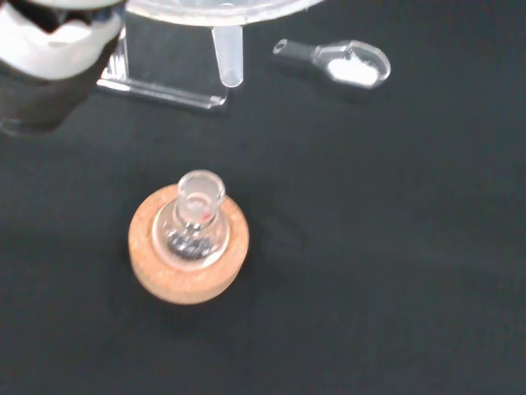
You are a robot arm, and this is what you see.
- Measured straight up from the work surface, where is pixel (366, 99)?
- It's 0.0cm up.
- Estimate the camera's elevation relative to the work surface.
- The camera is at 34.0cm.
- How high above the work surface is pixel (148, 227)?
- It's 3.0cm up.
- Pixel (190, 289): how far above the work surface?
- It's 2.5cm up.
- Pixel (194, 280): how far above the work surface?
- It's 2.6cm up.
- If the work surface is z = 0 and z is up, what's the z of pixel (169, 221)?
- Its height is 4.6cm.
